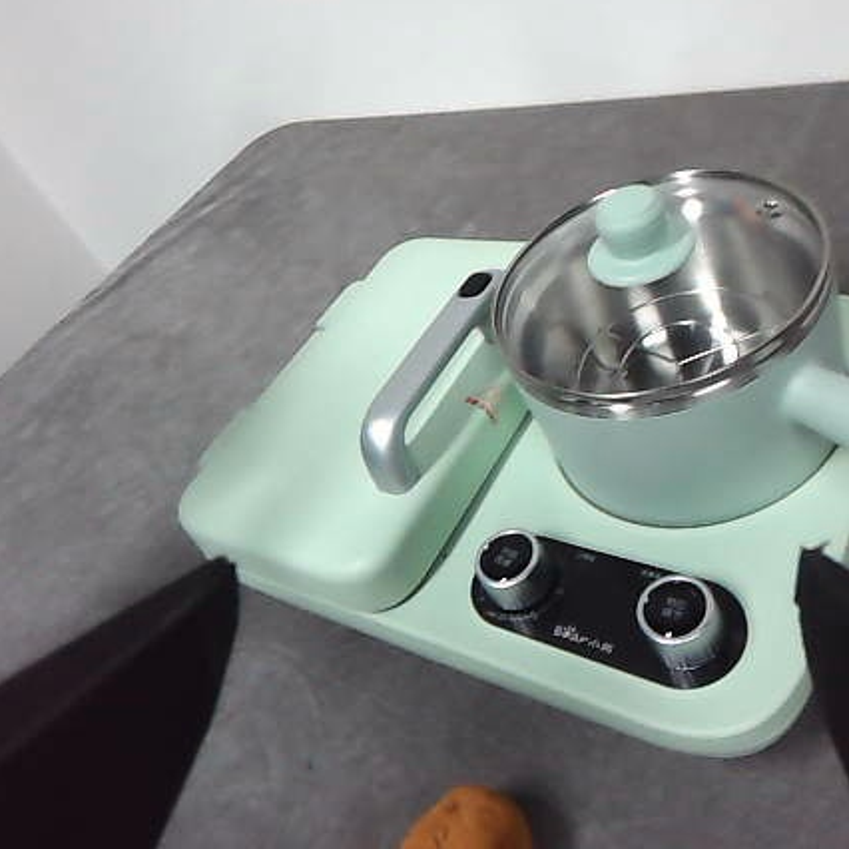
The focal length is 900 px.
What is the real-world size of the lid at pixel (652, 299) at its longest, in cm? 15.0 cm.
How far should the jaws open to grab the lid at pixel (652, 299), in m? 0.097 m.
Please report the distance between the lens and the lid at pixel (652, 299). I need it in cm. 39.6 cm.
